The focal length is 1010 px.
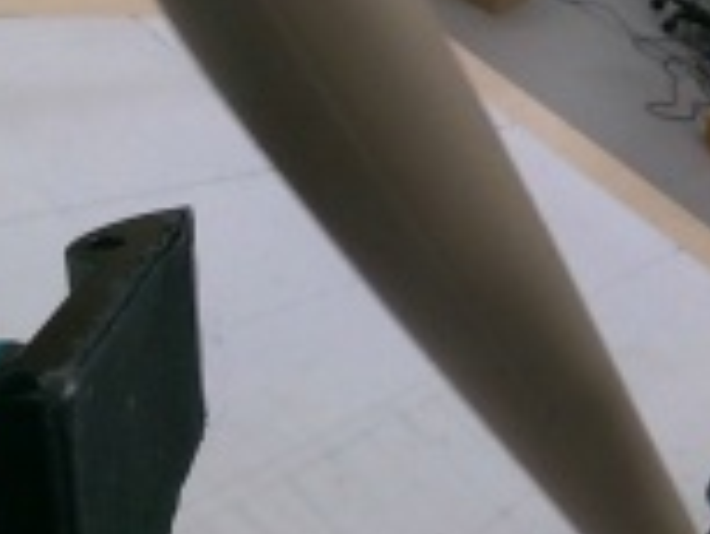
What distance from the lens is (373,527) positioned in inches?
12.01

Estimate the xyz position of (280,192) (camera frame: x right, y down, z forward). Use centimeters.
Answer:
(-3.2, -3.2, 43.9)

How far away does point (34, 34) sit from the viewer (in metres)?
0.46

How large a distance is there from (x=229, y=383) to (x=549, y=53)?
280.5 centimetres

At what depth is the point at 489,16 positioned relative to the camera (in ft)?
10.01

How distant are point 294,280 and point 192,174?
0.228 ft

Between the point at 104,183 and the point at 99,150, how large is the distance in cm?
2.2

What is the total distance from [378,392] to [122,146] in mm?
152

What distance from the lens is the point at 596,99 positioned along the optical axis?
110.58 inches

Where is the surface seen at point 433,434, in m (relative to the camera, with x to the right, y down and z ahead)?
(0.028, 0.058, 0.351)

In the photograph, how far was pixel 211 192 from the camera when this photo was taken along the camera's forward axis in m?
0.42

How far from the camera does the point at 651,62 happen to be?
3364mm

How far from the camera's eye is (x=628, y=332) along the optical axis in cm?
46.3

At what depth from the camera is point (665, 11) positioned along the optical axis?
396.0 centimetres

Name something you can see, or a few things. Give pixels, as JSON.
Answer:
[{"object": "handle", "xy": [392, 146]}]
